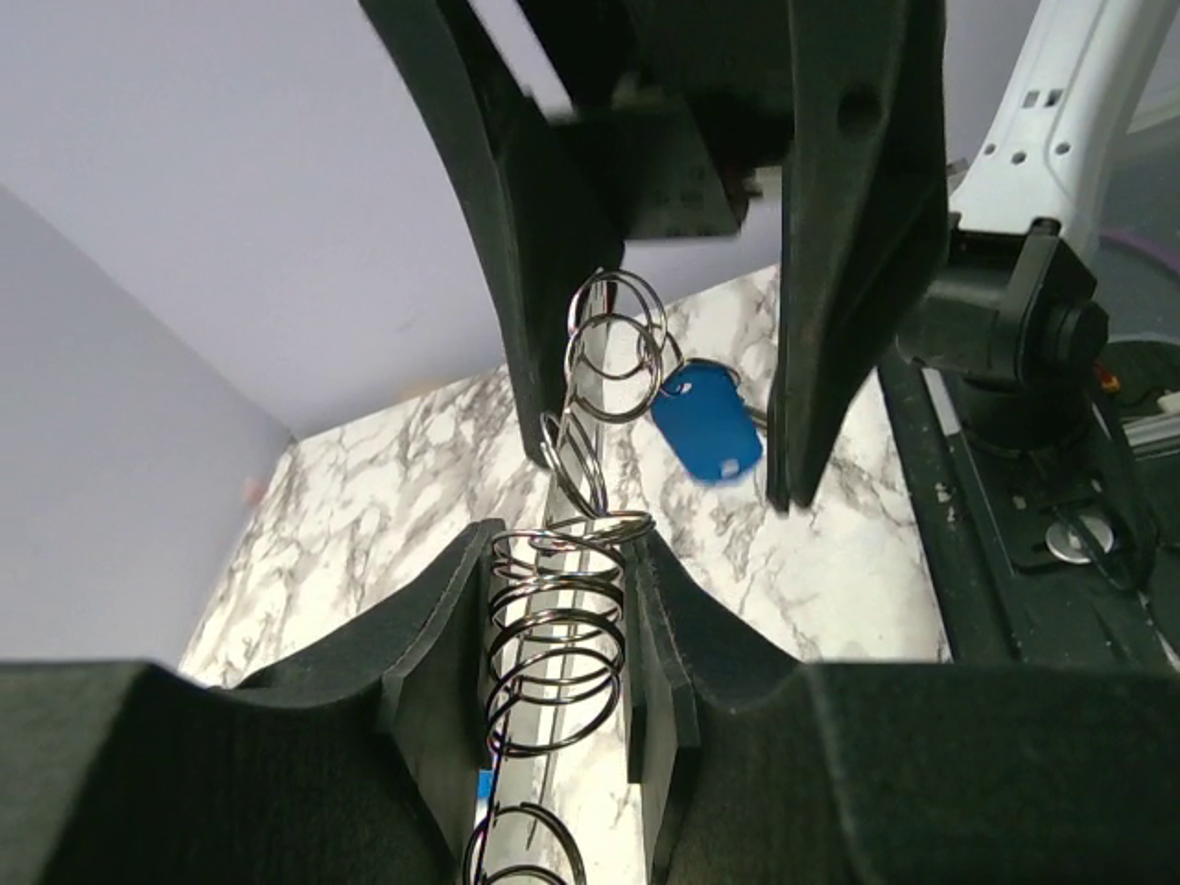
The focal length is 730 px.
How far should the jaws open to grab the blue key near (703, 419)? about 0.9 in
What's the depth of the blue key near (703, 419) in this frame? about 7.3 in
